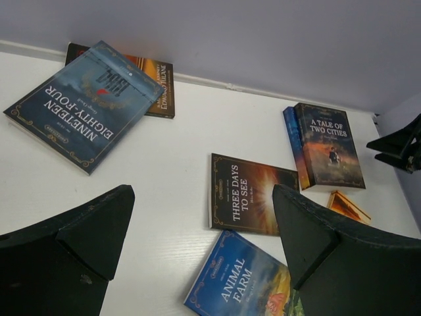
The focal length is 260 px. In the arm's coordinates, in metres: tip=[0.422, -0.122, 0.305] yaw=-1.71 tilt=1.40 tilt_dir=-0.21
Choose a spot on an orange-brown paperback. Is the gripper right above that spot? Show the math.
Orange-brown paperback: at (167, 98)
Spot straight below the gripper: (134, 257)
Gap right in the image ≈ 0.021 m
Gap up in the image ≈ 0.293 m
Image right, in the arm's axes = (cos(yaw), sin(yaw)) = (cos(-1.71), sin(-1.71)) = (-0.139, -0.990)
Image up, in the arm's axes = (-sin(yaw), cos(yaw)) = (0.990, -0.139)
Move = gap right * image right + gap up * image up = 0.021 * (-0.139, -0.990) + 0.293 * (0.990, -0.139) = (0.287, -0.062) m
Goal = tip + move = (0.422, -0.122) + (0.287, -0.062) = (0.709, -0.184) m
Length of the move = sqrt(0.287^2 + (-0.062)^2) = 0.294 m
Lined up (within 0.02 m)? 0.294 >= 0.02, so no
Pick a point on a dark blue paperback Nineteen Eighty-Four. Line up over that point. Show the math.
Dark blue paperback Nineteen Eighty-Four: at (81, 105)
Spot straight below the gripper: (134, 257)
Gap right in the image ≈ -0.119 m
Gap up in the image ≈ 0.222 m
Image right, in the arm's axes = (cos(yaw), sin(yaw)) = (cos(-1.71), sin(-1.71)) = (-0.139, -0.990)
Image up, in the arm's axes = (-sin(yaw), cos(yaw)) = (0.990, -0.139)
Move = gap right * image right + gap up * image up = -0.119 * (-0.139, -0.990) + 0.222 * (0.990, -0.139) = (0.236, 0.087) m
Goal = tip + move = (0.422, -0.122) + (0.236, 0.087) = (0.658, -0.035) m
Length of the move = sqrt(0.236^2 + 0.087^2) = 0.252 m
Lined up before moving (within 0.02 m)? 0.252 >= 0.02, so no
